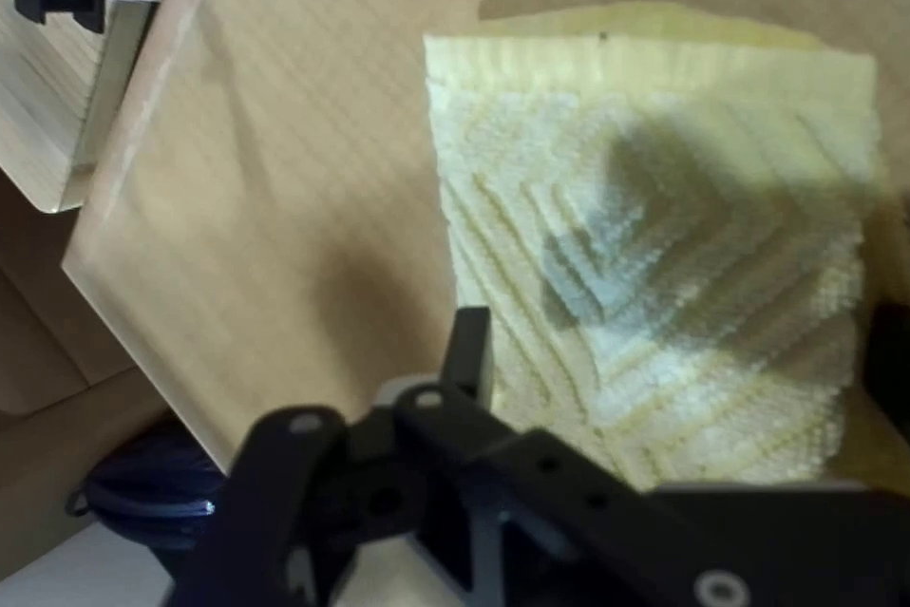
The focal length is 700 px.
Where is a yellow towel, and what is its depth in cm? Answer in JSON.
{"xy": [666, 197], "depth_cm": 14.1}
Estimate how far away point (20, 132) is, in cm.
38.2
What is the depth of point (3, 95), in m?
0.378
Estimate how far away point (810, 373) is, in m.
0.138
